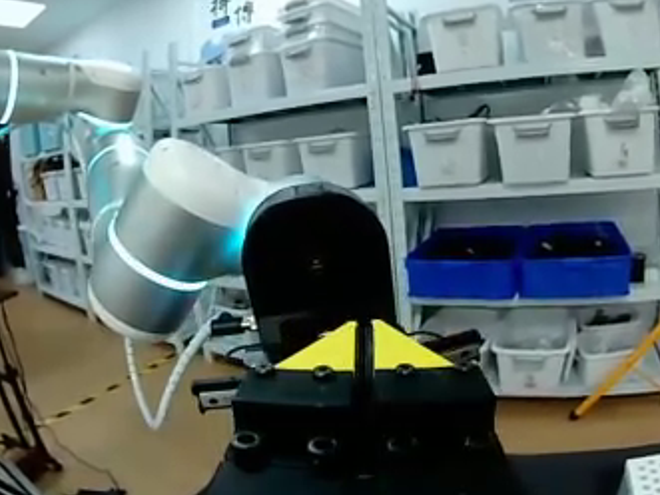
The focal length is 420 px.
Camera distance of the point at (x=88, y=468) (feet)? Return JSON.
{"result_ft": 4.5}
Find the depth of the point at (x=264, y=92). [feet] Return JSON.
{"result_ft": 5.9}
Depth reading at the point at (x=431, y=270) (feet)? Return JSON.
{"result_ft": 5.0}
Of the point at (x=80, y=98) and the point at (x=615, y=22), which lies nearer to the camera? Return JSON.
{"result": "point at (x=80, y=98)"}
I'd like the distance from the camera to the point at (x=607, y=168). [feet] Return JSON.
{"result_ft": 3.9}
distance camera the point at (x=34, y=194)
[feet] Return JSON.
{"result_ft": 10.5}
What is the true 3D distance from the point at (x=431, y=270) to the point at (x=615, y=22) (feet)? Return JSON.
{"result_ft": 3.7}
